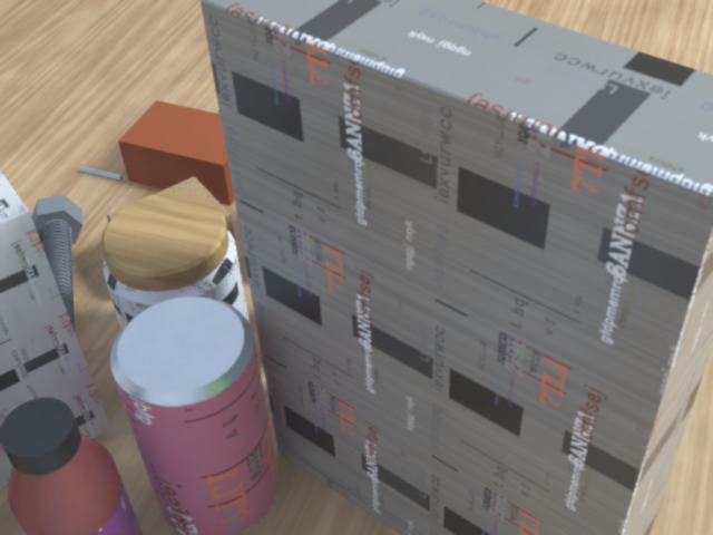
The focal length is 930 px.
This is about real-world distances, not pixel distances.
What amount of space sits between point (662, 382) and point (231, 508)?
249mm

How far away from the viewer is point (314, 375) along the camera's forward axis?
44.4cm

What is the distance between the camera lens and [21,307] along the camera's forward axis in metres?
0.457

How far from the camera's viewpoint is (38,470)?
38.0cm

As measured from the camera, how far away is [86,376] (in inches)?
20.03

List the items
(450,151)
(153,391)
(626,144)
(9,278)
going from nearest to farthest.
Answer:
(626,144) < (450,151) < (153,391) < (9,278)

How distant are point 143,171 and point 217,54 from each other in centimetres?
36.9

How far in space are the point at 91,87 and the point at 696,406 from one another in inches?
21.88

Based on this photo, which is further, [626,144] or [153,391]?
[153,391]

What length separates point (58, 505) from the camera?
391 mm

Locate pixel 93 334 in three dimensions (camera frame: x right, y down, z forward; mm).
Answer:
(-169, 43, 599)

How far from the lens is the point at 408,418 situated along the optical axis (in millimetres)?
412

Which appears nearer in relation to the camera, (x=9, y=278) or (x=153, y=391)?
(x=153, y=391)

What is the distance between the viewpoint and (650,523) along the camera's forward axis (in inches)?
16.75

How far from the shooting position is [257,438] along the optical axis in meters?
0.455

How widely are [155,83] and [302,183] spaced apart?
49.2 cm

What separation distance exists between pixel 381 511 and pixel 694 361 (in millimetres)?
211

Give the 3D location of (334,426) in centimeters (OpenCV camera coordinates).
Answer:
(-1.1, 7.9, 46.2)

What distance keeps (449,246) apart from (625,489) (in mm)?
112

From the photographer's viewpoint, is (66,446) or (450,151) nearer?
(450,151)

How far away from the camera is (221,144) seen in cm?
67.7

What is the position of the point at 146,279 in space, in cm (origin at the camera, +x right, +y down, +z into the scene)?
(-10.8, 0.6, 48.0)

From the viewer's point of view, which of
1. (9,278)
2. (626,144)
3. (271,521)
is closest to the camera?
(626,144)
